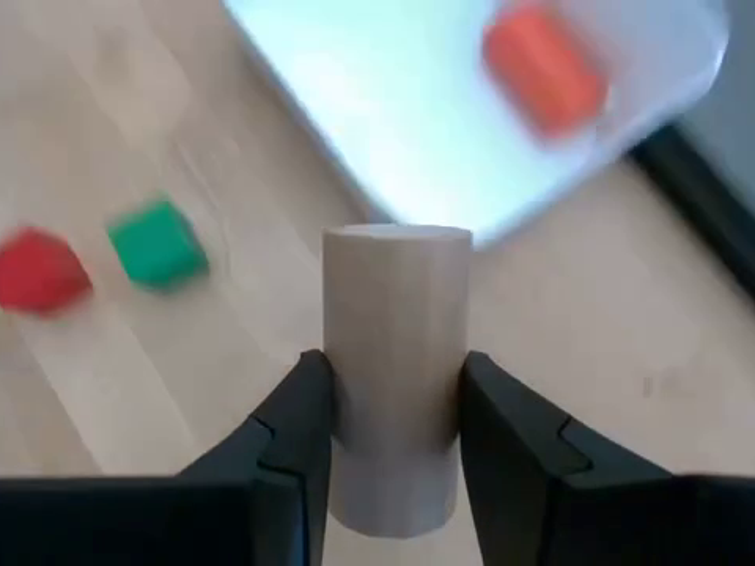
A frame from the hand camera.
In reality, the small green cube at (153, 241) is 3 cm wide.
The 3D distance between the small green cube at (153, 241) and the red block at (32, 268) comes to 6 cm.
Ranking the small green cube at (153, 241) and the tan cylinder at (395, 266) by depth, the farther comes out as the small green cube.
